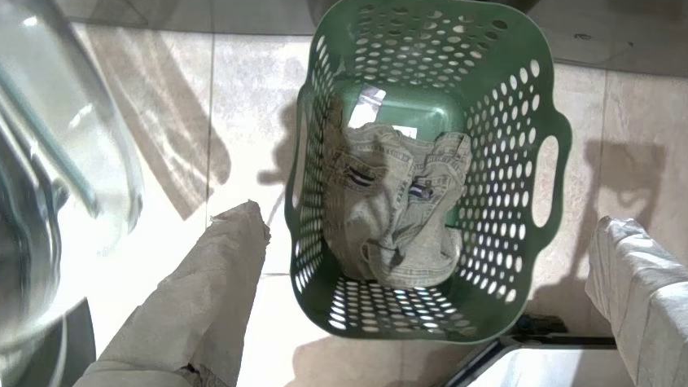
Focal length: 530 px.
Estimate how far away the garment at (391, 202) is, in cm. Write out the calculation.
Real size ≈ 24.2 cm
Opposite edges: (382, 284), (399, 132)
Size in the image = √((399 - 382)² + (284 - 132)²) = 153 px
Depth = focal length × real size / size in the image = 530 × 24.2 / 153 = 83.8 cm
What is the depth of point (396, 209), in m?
0.84
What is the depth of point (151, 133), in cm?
84.3
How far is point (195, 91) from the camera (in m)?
0.85
